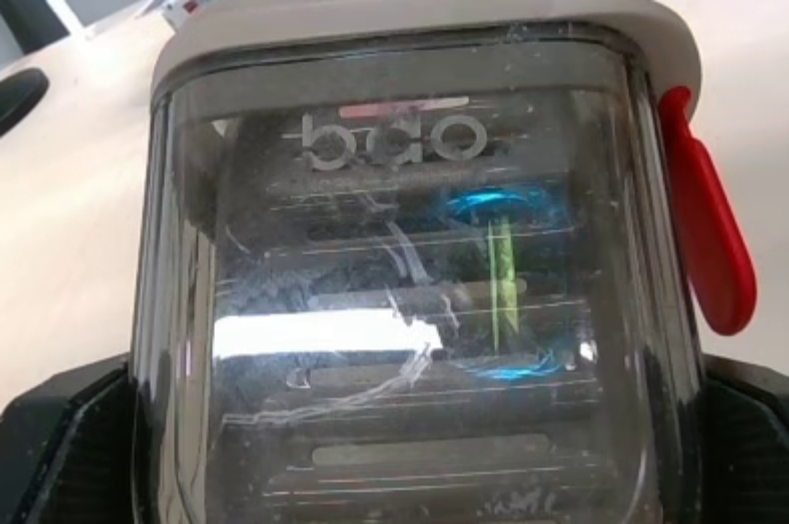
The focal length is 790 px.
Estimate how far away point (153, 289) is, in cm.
9.7
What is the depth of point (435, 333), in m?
0.09
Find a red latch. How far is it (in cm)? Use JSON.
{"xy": [715, 253], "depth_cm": 10.1}
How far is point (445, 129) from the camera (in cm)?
9.6
